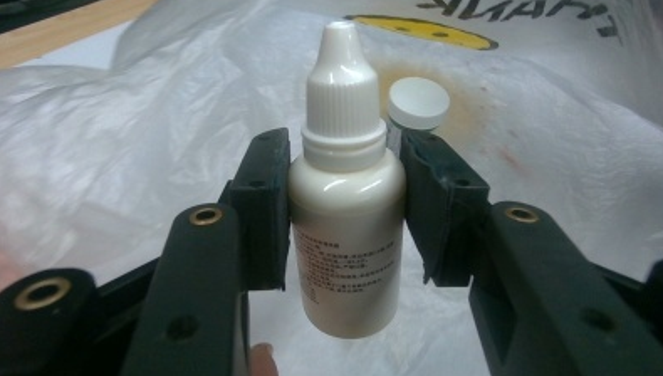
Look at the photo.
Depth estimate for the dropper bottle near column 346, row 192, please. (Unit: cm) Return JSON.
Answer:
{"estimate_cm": 9.2}
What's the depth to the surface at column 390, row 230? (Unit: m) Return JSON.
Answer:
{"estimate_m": 0.101}
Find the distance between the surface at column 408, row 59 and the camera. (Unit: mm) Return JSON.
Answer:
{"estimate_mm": 350}
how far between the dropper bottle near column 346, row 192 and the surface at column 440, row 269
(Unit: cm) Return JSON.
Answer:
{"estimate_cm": 2.9}
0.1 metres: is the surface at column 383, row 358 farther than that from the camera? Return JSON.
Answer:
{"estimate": true}
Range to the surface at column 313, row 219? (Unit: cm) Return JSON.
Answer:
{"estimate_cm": 9.6}
